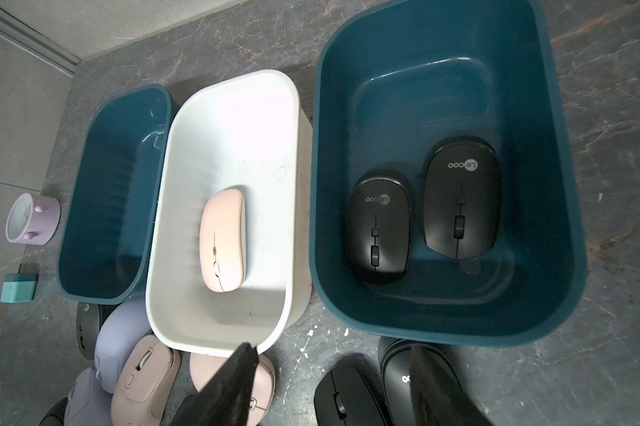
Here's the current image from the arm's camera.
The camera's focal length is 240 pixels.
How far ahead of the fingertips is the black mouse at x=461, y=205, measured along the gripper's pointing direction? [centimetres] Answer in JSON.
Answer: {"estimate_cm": 10.9}
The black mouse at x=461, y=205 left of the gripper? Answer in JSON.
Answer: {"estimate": false}
